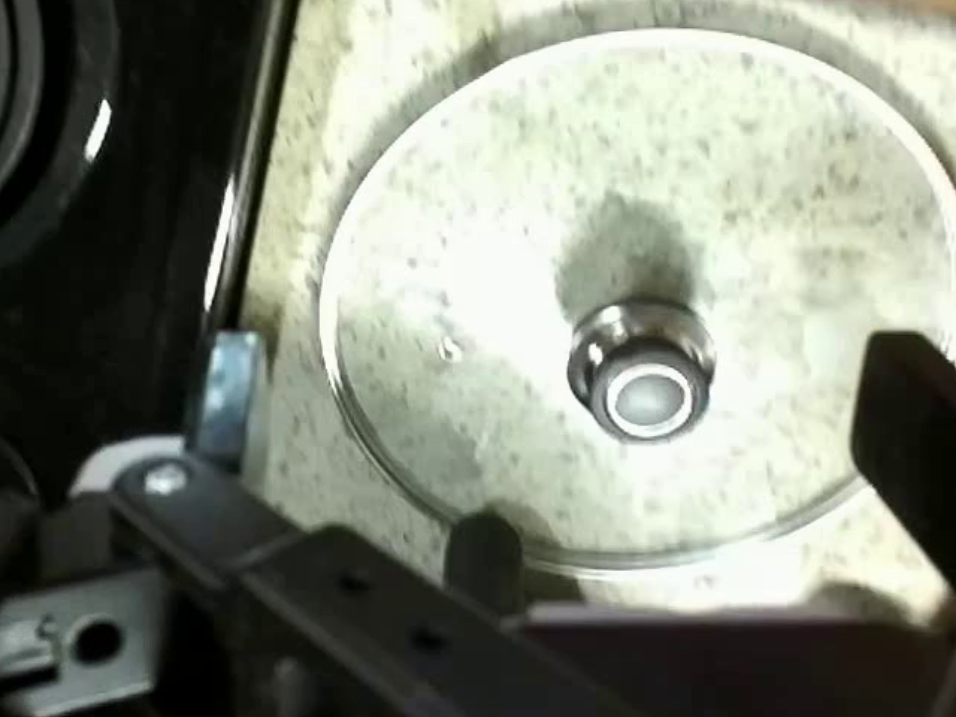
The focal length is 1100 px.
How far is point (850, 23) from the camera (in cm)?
40.1
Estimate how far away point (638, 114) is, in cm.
42.3
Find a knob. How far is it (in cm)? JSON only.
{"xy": [638, 347], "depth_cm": 42.4}
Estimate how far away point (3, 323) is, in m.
0.44
